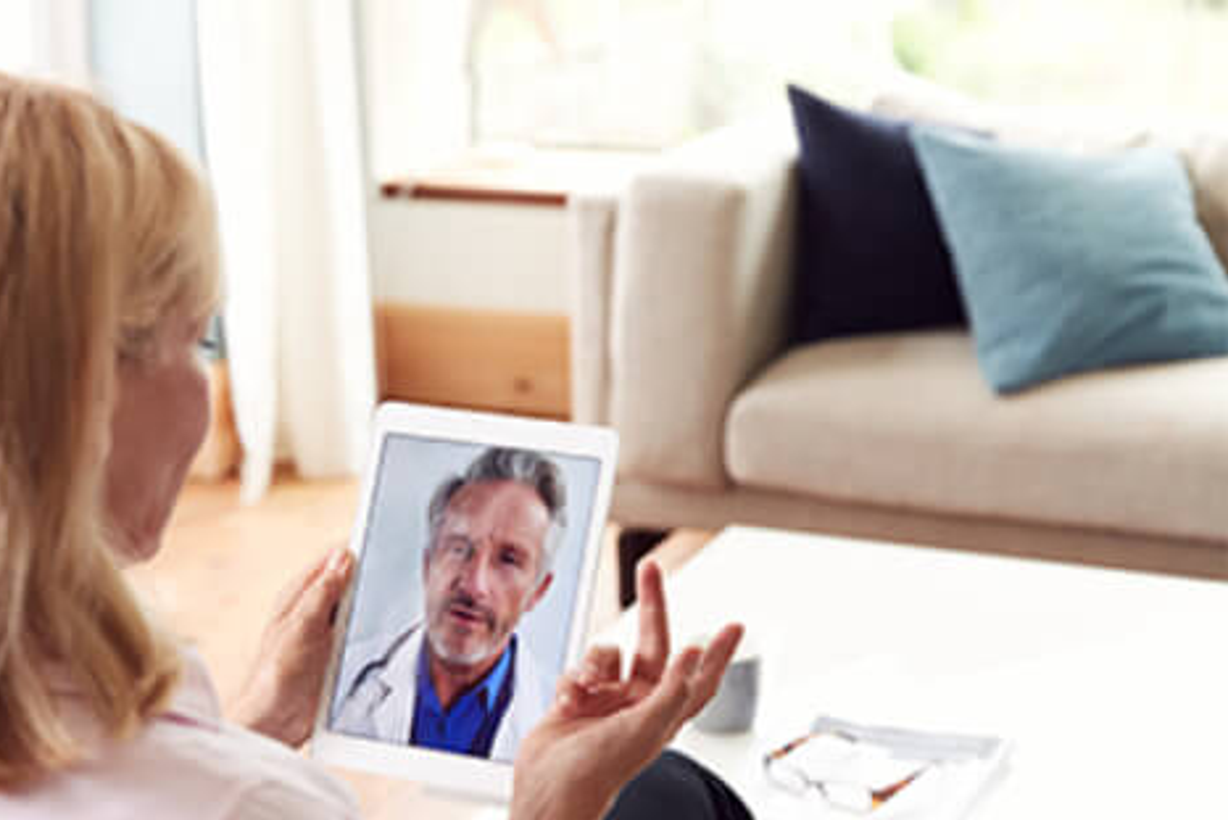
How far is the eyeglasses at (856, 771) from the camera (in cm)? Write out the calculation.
Opposite edges: (763, 758), (930, 764)
Actual size ≈ 14.9 cm
Size in pixels = √((930 - 763)² + (764 - 758)²) = 167 px
Focal length ≈ 2060 px
Depth = focal length · actual size / size in pixels = 2060 · 14.9 / 167 = 183.8 cm
